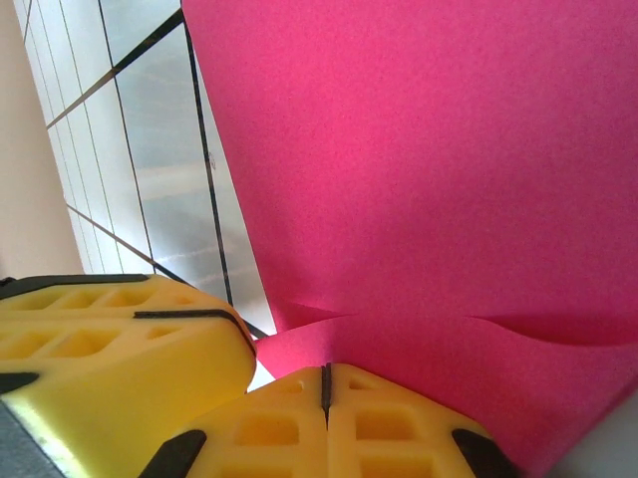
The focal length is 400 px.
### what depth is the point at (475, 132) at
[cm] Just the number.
5.4

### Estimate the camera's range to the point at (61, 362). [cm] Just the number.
7.0

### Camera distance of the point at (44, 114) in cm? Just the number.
48.7

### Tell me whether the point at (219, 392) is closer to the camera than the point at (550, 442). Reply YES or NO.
NO

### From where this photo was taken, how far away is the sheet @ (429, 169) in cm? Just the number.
6.1

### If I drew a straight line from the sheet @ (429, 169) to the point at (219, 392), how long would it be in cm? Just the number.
5.9

